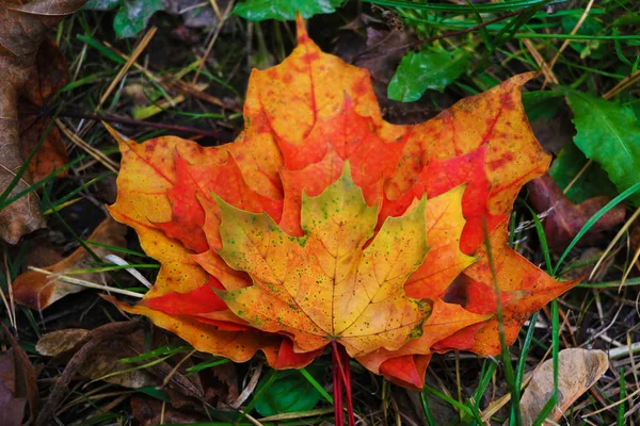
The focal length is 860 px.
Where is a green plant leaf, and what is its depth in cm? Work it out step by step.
Pixel: (426, 74)
Edges: (388, 89), (468, 54)
Size in the image = sqrt((468 - 388)**2 + (89 - 54)**2) = 87 px
True size ~ 3.3 cm
Distance from the camera = focal length * true size / size in the image = 860 * 3.3 / 87 = 32.6 cm
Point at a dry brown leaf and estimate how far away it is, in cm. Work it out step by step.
Pixel: (78, 260)
Edges: (18, 302), (126, 228)
Size in the image = sqrt((126 - 18)**2 + (302 - 228)**2) = 131 px
True size ~ 4.8 cm
Distance from the camera = focal length * true size / size in the image = 860 * 4.8 / 131 = 31.5 cm
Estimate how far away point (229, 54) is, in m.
0.351
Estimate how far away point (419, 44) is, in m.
0.328
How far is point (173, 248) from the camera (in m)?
0.283
